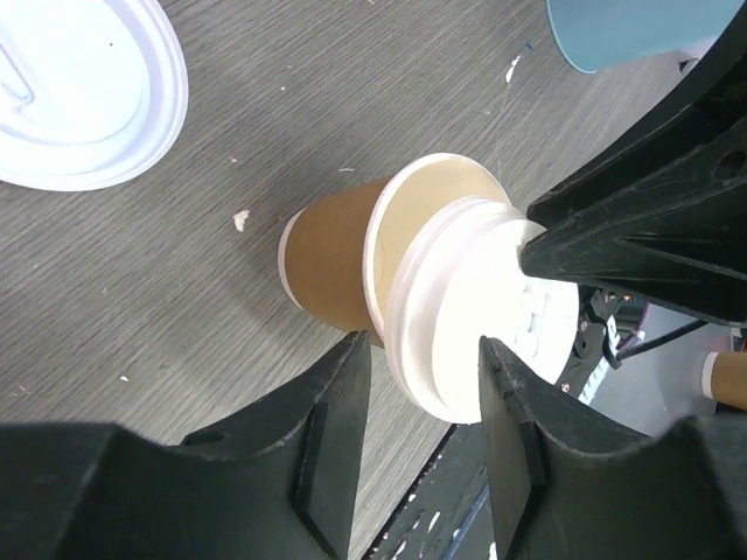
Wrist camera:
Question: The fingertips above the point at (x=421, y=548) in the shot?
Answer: Yes.

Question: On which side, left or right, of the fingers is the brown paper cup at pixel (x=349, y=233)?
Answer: My answer: left.

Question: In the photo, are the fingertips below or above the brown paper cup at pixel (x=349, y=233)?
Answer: The fingertips appear below the brown paper cup at pixel (x=349, y=233) in the photo.

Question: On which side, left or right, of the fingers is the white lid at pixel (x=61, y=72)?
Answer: My answer: left.

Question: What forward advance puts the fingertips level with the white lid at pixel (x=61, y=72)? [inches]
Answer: Approximately 3.6 inches.

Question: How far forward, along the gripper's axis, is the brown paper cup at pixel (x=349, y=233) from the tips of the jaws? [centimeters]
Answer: 5.1 centimeters or so.

